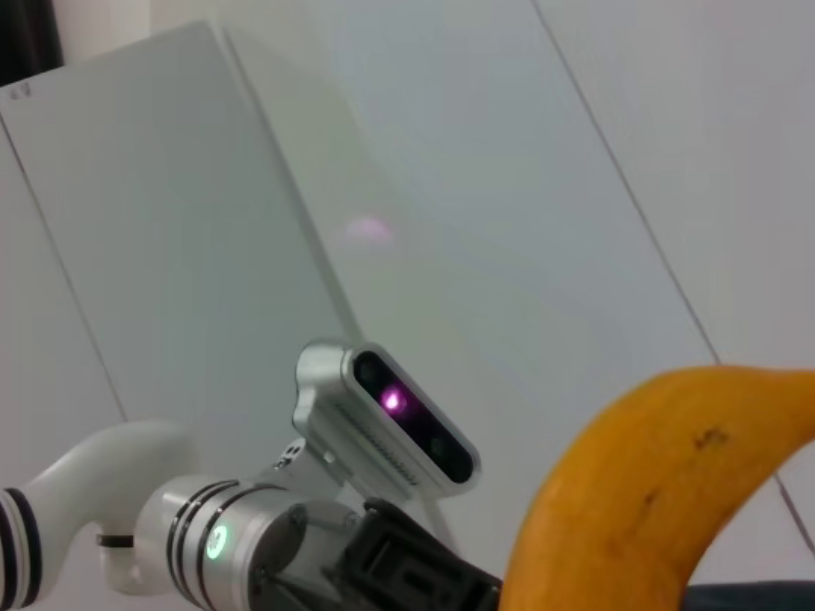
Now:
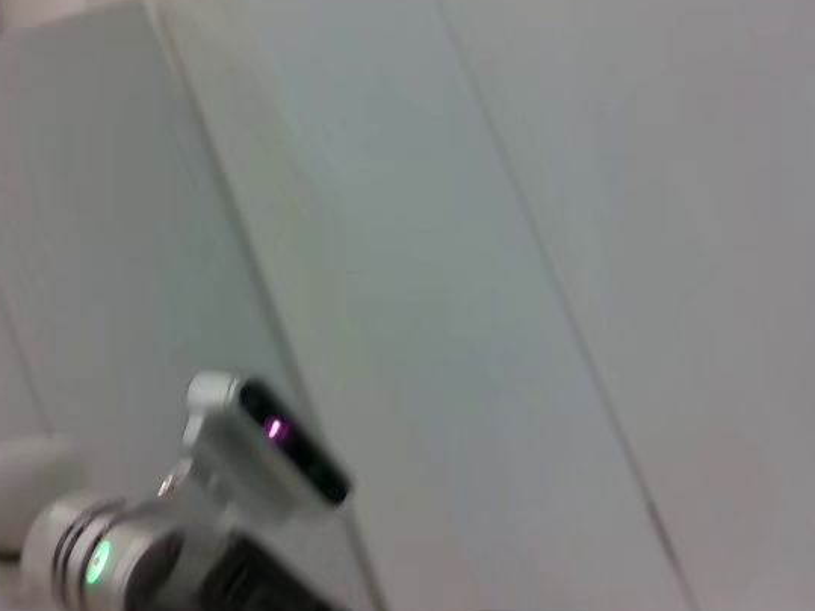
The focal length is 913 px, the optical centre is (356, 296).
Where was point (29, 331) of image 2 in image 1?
[108, 354]
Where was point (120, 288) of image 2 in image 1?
[195, 307]
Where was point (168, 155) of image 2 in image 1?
[238, 172]
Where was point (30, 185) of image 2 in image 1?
[105, 209]
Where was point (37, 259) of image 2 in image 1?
[113, 281]
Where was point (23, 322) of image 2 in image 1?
[102, 345]
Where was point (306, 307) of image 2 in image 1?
[383, 317]
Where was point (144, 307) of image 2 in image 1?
[219, 325]
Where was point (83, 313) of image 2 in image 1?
[160, 334]
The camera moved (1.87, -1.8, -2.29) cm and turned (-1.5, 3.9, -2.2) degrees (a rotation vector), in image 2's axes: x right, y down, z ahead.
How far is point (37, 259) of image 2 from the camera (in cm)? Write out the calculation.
In image 1: (113, 281)
Lens distortion: small
Without the rotation = (113, 281) rotated by (1.5, -3.9, 2.2) degrees = (46, 246)
Parallax in y = 246 - 259 = -13 px
Pixels from centre = 246 - 296 = -50 px
Depth = (focal length × move down - pixels from centre × move ahead) / parallax = (913 × (-1.8) - (-50) × (-2.29)) / (-13) = (-1643.4 - 114.5) / (-13) = -1757.9 / (-13) = 135.2 cm
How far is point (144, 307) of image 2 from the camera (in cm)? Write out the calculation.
In image 1: (219, 325)
Lens distortion: small
Without the rotation = (219, 325) rotated by (1.5, -3.9, 2.2) degrees = (154, 295)
Parallax in y = 295 - 307 = -12 px
Pixels from centre = 295 - 296 = -1 px
Depth = (focal length × move down - pixels from centre × move ahead) / parallax = (913 × (-1.8) - (-1) × (-2.29)) / (-12) = (-1643.4 - 2.29) / (-12) = -1645.69 / (-12) = 137.1 cm
